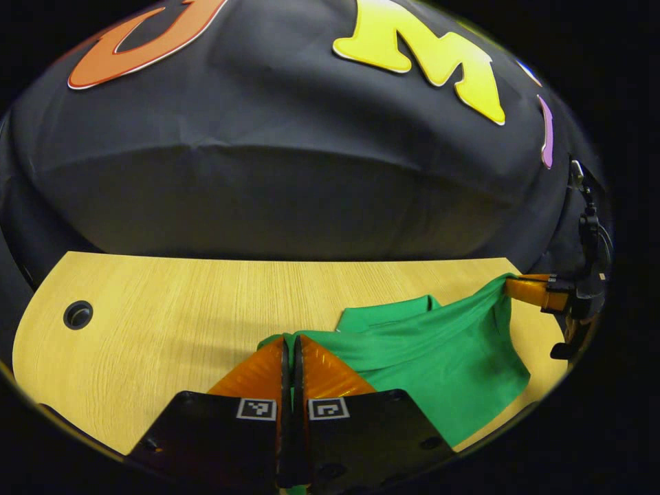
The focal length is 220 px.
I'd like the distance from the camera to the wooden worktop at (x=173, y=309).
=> 7.7 inches
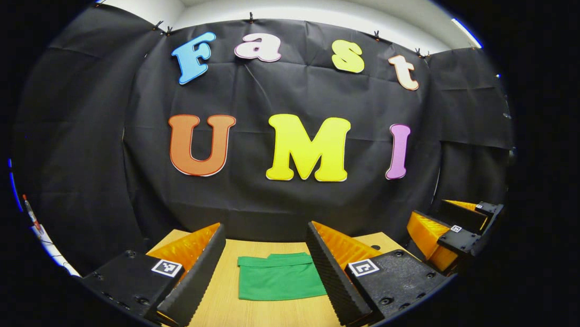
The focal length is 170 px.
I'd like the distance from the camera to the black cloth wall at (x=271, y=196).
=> 27.2 inches
